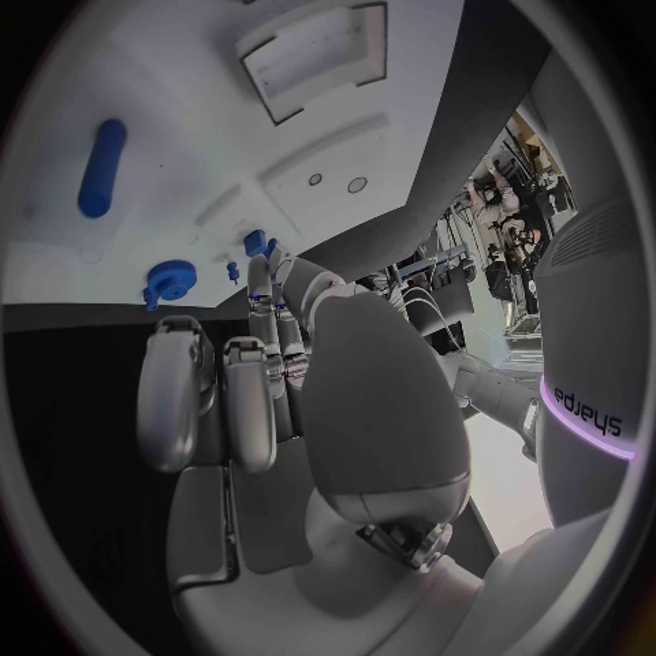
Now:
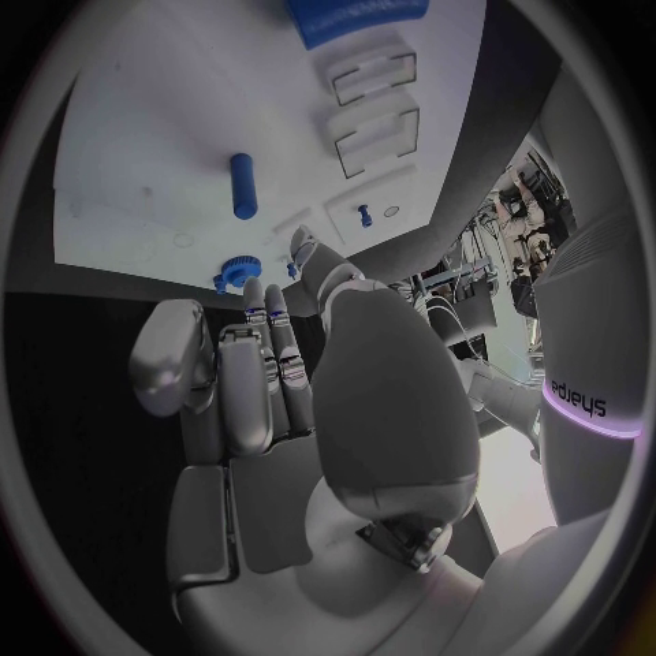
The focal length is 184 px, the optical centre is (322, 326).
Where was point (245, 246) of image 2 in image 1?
[168, 248]
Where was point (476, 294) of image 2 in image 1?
[452, 281]
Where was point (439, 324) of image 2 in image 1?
[417, 316]
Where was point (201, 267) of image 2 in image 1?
[126, 282]
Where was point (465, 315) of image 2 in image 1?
[442, 303]
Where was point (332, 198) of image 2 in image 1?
[270, 169]
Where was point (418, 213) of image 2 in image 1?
[394, 190]
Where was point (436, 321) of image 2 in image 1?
[414, 313]
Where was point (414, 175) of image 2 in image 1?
[387, 132]
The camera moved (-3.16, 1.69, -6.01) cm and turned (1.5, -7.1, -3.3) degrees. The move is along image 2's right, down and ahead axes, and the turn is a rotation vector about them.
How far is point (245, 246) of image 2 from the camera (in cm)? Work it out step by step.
In image 1: (168, 248)
Lens distortion: too large to triangulate
Depth by eye ≈ 21.7 cm
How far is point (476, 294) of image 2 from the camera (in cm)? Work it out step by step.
In image 1: (452, 281)
Lens distortion: too large to triangulate
Depth by eye ≈ 115.9 cm
